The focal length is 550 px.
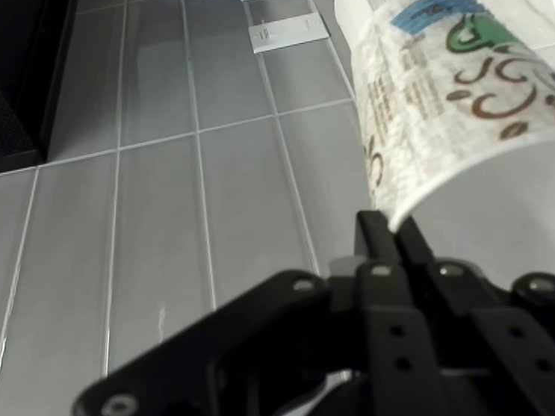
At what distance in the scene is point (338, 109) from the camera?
0.665m

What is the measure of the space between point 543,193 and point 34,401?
44.1cm

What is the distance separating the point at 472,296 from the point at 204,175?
519 mm

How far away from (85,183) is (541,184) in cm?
54.4

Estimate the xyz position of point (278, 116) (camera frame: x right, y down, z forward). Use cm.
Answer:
(0.2, -11.3, 67.0)

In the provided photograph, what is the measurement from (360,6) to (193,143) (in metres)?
0.251

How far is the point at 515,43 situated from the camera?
17.8 cm

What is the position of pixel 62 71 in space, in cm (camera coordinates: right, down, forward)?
(-31.0, -19.7, 78.8)

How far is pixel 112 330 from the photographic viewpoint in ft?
1.657

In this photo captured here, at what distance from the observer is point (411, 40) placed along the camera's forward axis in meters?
0.191

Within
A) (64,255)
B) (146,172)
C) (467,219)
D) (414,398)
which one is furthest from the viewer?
(146,172)

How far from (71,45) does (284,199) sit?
0.478m

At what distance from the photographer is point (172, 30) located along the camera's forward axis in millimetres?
833

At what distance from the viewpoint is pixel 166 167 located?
0.635m

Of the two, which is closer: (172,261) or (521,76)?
(521,76)

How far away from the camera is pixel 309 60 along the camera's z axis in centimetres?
74.0

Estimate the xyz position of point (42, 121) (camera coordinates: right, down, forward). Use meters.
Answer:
(-0.294, -0.108, 0.684)

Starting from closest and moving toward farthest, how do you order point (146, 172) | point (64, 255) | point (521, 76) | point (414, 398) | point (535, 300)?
point (414, 398), point (535, 300), point (521, 76), point (64, 255), point (146, 172)

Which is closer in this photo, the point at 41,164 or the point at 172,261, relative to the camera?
the point at 172,261

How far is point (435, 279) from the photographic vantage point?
125 mm

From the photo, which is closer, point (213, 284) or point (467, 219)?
point (467, 219)

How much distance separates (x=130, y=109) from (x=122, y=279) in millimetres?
268

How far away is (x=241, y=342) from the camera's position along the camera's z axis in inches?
3.98
